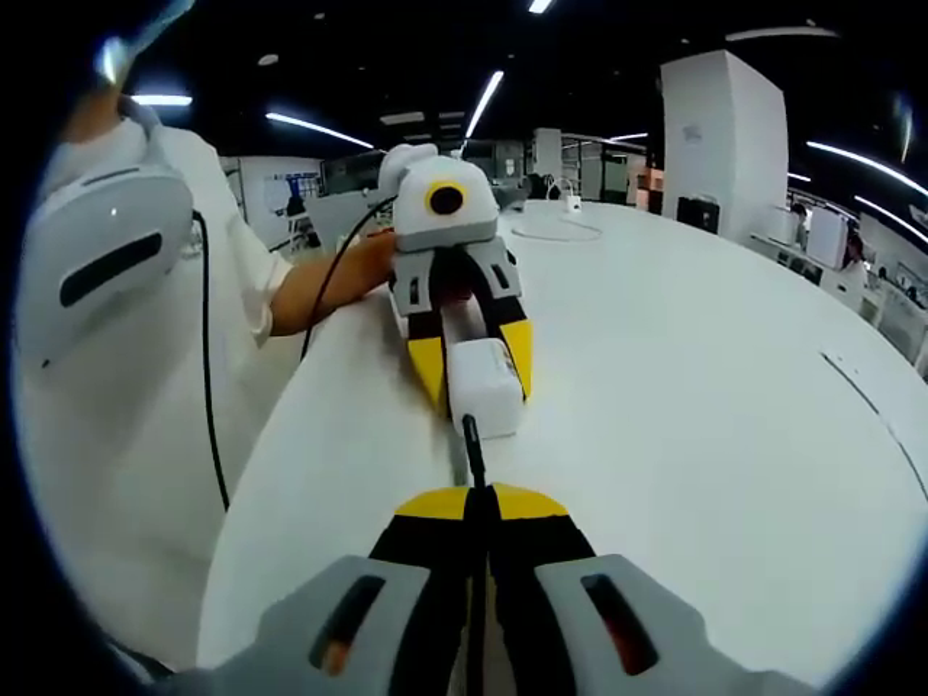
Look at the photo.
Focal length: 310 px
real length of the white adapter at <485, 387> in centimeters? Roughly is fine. 5 cm.
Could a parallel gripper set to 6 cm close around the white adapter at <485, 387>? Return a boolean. True
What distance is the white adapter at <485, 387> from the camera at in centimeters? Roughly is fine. 15 cm.
